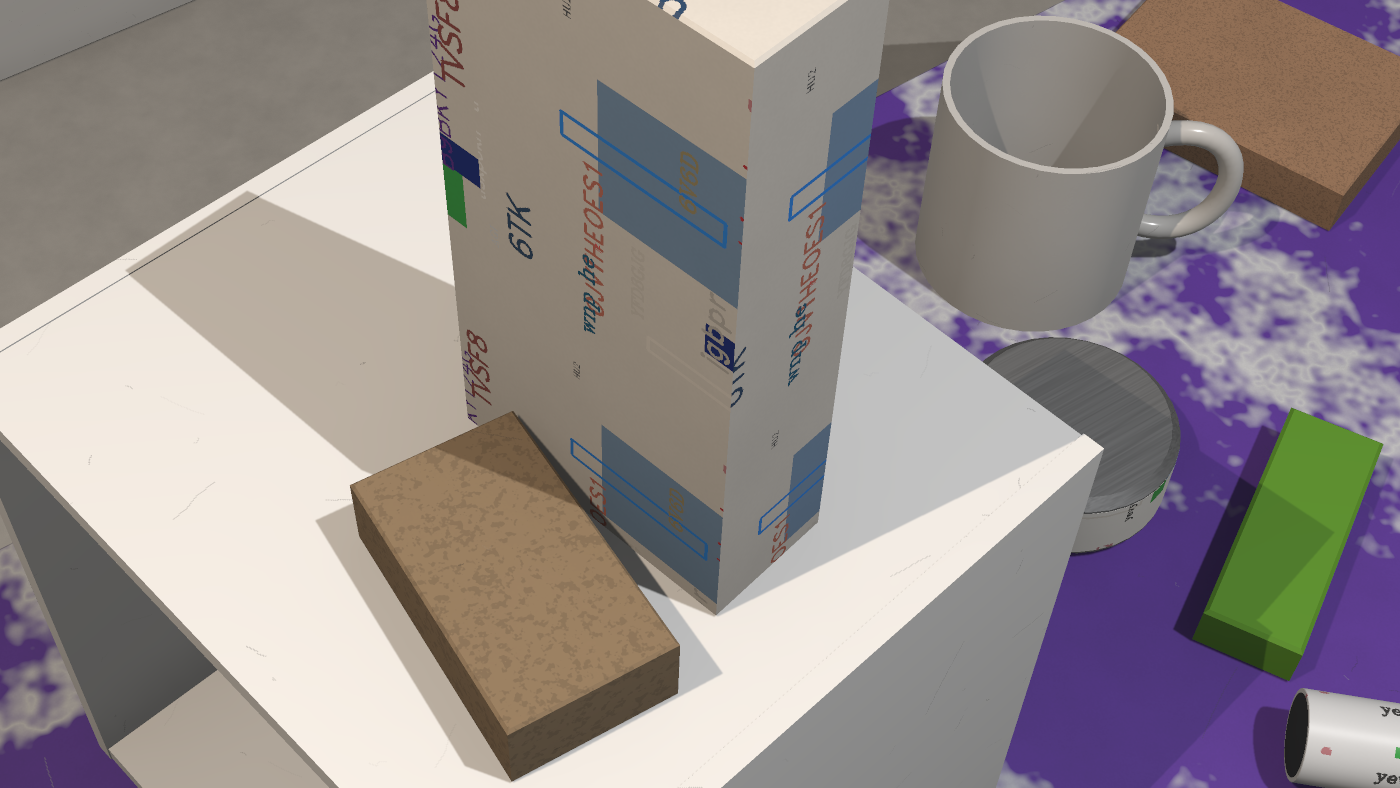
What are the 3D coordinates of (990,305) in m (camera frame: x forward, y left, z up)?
(0.815, -0.121, 0.037)

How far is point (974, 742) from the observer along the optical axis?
0.61 meters

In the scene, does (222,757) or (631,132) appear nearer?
(631,132)

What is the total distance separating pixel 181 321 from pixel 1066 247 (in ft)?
1.25

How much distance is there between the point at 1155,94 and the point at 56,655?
475 millimetres

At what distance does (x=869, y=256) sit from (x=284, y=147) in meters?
1.37

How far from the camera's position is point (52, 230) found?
2015mm

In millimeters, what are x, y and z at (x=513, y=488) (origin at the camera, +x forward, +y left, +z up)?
(477, 45, -23)

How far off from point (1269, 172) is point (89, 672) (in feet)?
1.75

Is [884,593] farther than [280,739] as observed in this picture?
No

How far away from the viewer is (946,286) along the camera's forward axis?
0.82 meters

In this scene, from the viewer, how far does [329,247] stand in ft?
1.82

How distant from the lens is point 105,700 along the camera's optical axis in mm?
662

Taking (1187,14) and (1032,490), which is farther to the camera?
(1187,14)

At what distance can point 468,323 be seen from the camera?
0.48m

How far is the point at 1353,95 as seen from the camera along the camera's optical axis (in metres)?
0.88

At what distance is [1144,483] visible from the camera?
0.73 metres
